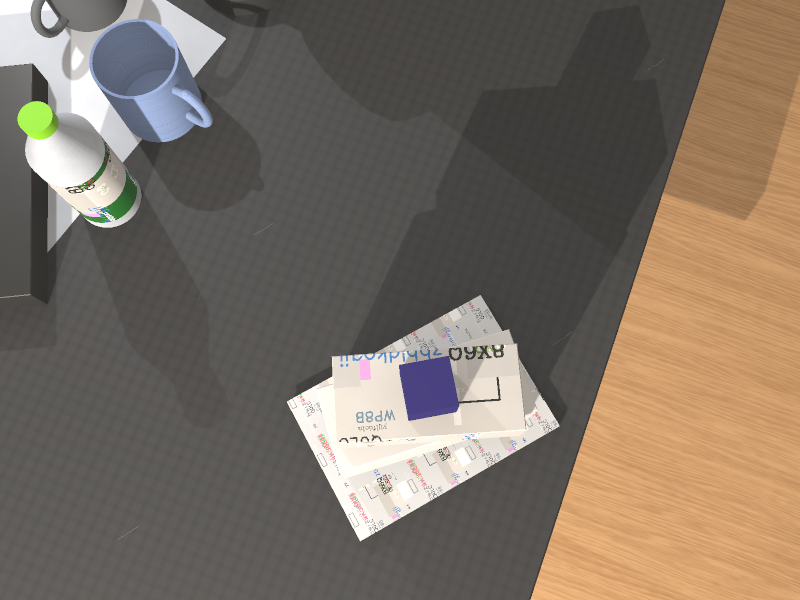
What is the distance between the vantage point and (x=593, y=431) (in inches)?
61.09

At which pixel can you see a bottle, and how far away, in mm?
(79, 165), 767 mm

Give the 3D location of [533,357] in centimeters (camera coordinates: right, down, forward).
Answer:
(13.5, 5.8, 85.6)

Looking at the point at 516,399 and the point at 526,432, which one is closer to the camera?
the point at 516,399

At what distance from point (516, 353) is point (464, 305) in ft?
0.533

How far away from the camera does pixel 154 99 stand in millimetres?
837

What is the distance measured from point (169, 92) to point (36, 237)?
203mm

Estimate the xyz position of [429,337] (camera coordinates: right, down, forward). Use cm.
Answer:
(3.0, 3.8, 85.2)

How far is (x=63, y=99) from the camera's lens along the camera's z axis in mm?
935

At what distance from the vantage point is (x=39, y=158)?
755 mm

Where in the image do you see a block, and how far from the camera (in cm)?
[428,388], 65.8 cm

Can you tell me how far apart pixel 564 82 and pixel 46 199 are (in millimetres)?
576

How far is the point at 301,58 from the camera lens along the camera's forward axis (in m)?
0.945

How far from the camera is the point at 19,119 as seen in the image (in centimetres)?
72.3

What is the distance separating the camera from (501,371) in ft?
2.301

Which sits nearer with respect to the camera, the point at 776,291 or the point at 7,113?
the point at 7,113

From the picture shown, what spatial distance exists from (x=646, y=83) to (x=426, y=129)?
24.9 cm

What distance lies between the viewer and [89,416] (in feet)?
2.774
